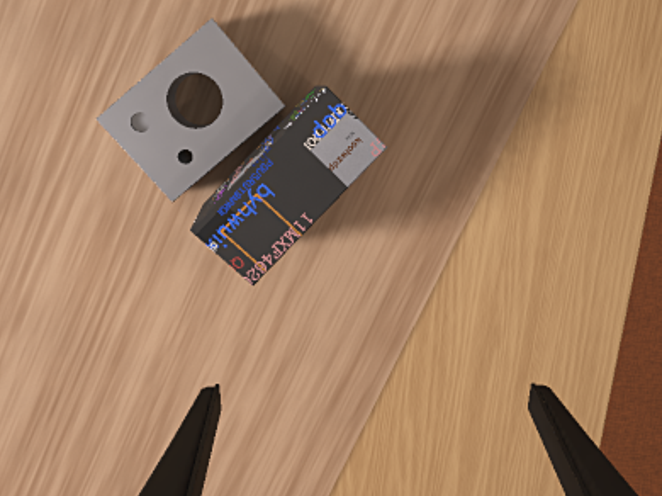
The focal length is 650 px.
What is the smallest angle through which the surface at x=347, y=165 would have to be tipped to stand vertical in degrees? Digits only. 90
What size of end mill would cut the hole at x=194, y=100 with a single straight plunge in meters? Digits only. 0.03
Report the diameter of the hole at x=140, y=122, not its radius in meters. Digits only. 0.01
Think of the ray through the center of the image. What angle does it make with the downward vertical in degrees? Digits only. 15
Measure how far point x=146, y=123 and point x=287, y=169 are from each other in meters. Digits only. 0.08
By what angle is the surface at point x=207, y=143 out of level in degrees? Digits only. 0
